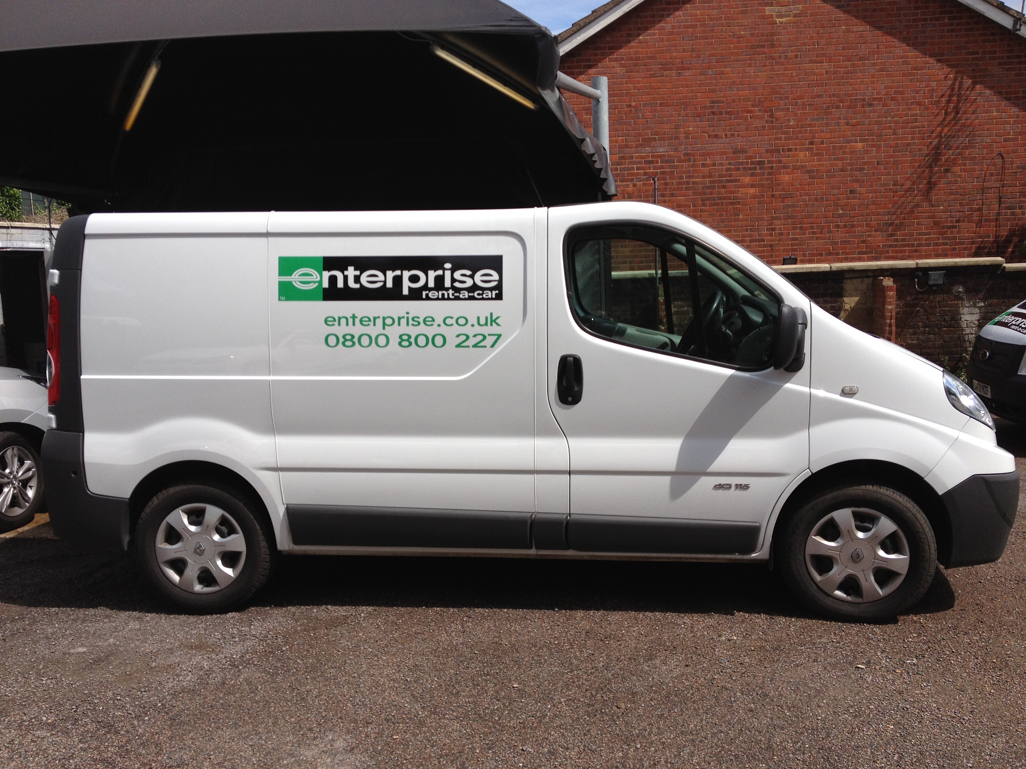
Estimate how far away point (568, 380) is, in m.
4.679
